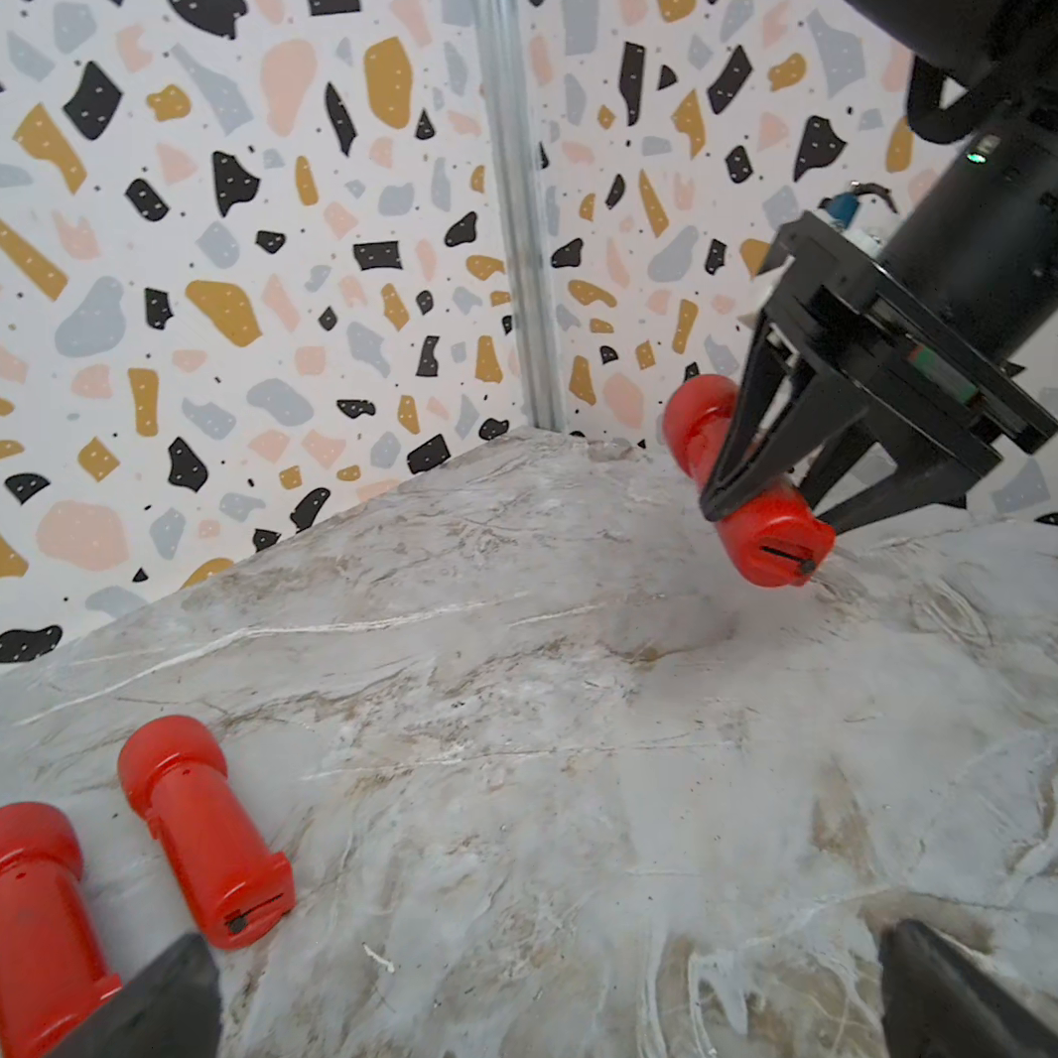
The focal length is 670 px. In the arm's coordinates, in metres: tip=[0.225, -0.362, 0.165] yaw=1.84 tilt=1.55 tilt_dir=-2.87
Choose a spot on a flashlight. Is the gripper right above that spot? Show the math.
Flashlight: pixel (779, 549)
Where the gripper would land: below the picture
Gap right in the picture: about 0.088 m
Gap up in the picture: about 0.178 m
Picture right, in the arm's axes = (cos(yaw), sin(yaw)) = (cos(1.84), sin(1.84)) = (-0.266, 0.964)
Picture up, in the arm's axes = (-sin(yaw), cos(yaw)) = (-0.964, -0.266)
Move = gap right * picture right + gap up * picture up = 0.088 * (-0.266, 0.964) + 0.178 * (-0.964, -0.266) = (-0.195, 0.037) m
New position = tip + move = (0.225, -0.362) + (-0.195, 0.037) = (0.030, -0.325) m
Length of the move = sqrt((-0.195)^2 + 0.037^2) = 0.198 m
Lined up (within 0.02 m)? 0.198 >= 0.02, so no
